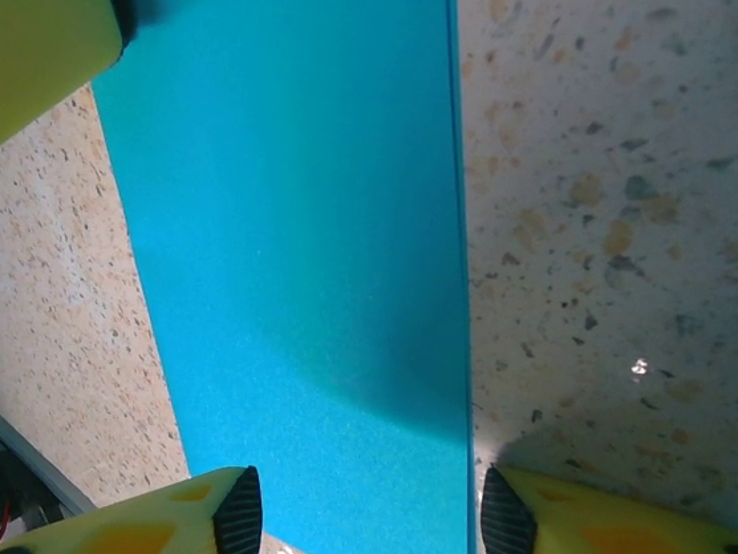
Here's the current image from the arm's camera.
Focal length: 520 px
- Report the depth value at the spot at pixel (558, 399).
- 77 millimetres.
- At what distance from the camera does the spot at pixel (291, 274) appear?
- 105 millimetres.
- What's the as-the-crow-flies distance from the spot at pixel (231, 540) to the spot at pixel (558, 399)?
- 53 millimetres.
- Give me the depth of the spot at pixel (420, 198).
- 80 millimetres.
